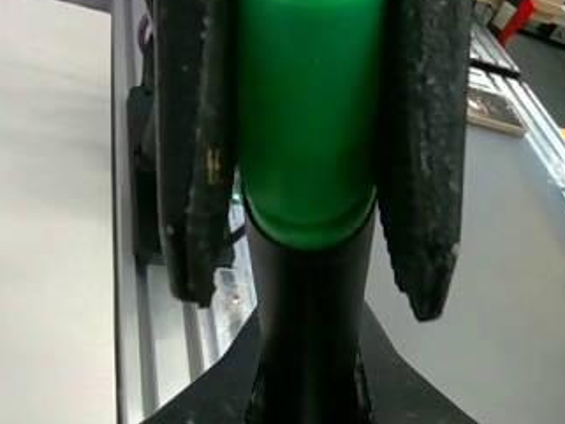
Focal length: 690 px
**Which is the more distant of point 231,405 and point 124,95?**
point 124,95

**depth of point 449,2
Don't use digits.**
six centimetres

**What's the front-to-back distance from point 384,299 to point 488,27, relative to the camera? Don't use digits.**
fifty-seven centimetres

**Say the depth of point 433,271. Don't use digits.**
seven centimetres

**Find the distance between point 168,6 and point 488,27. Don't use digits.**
one hundred fourteen centimetres

